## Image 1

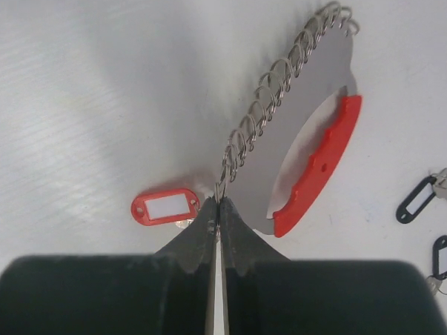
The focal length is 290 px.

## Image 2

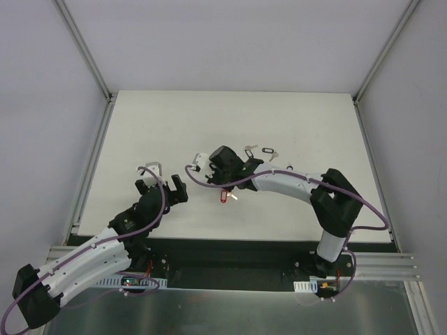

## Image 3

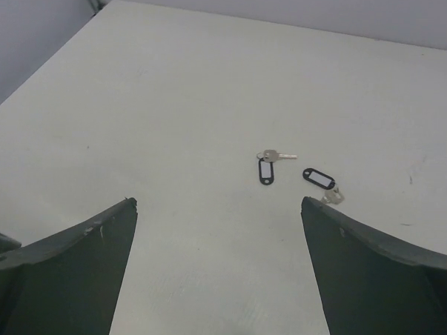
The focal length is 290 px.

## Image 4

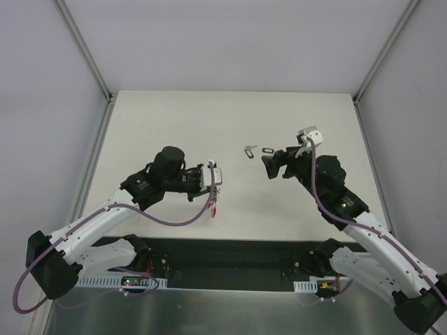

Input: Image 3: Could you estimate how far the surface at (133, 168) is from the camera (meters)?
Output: 0.488
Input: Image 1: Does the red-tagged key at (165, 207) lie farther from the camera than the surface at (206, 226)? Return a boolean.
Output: True
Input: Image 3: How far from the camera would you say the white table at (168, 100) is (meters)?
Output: 0.560
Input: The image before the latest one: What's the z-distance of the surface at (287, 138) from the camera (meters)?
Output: 0.470
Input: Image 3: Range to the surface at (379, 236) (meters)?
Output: 0.094
